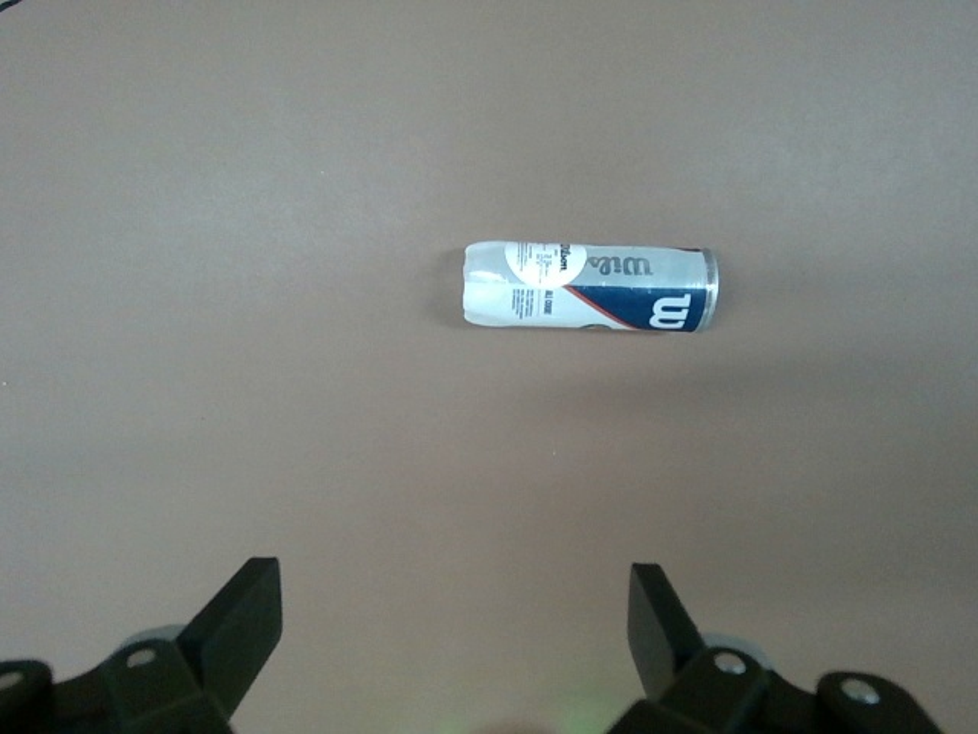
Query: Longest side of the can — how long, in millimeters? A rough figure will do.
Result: 213 millimetres
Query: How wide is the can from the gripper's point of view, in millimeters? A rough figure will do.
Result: 71 millimetres
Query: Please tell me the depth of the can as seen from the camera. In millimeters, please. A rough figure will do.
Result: 497 millimetres
